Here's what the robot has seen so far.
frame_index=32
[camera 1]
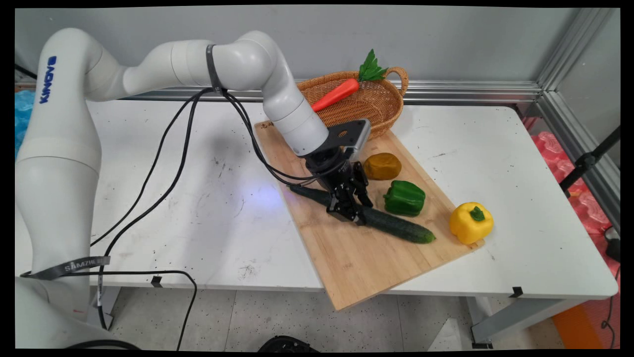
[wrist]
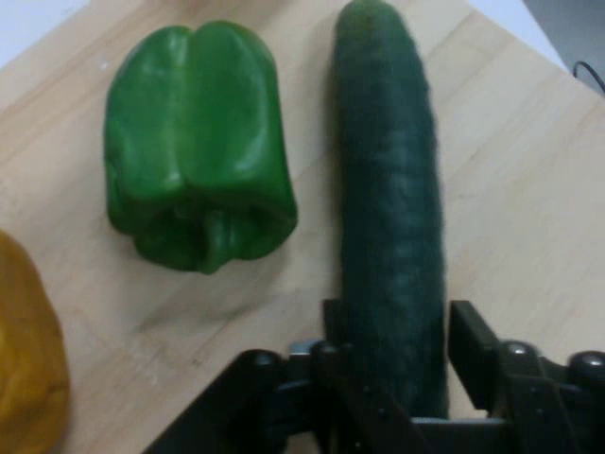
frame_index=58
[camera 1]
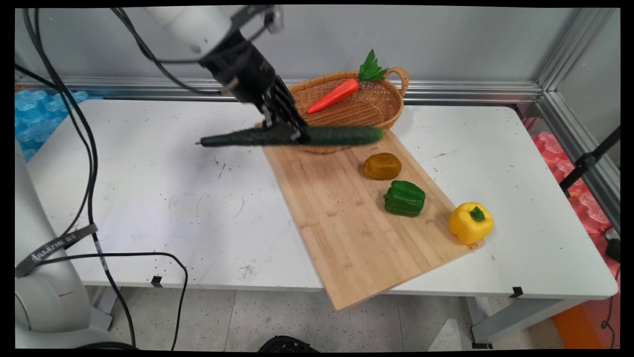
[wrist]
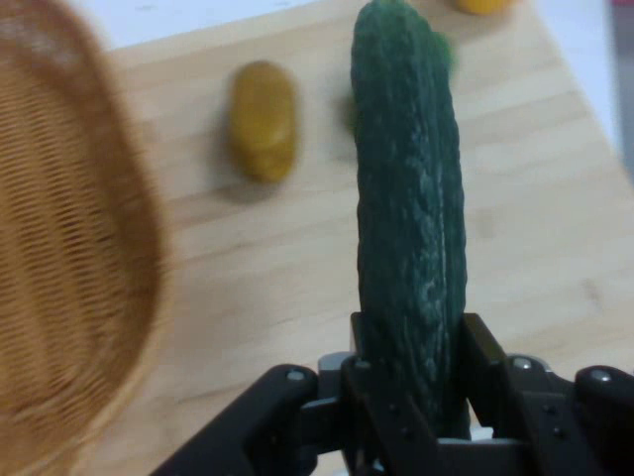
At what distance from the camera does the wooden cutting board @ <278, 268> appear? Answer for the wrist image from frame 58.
Around 42.6 centimeters.
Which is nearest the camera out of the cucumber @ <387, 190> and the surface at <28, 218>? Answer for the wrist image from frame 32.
I'd say the cucumber @ <387, 190>.
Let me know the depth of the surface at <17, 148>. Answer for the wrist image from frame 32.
25.2 centimeters or so.
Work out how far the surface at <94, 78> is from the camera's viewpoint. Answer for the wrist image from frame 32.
The depth is 26.6 centimeters.
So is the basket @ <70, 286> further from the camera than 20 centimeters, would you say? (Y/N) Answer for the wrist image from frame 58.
Y.
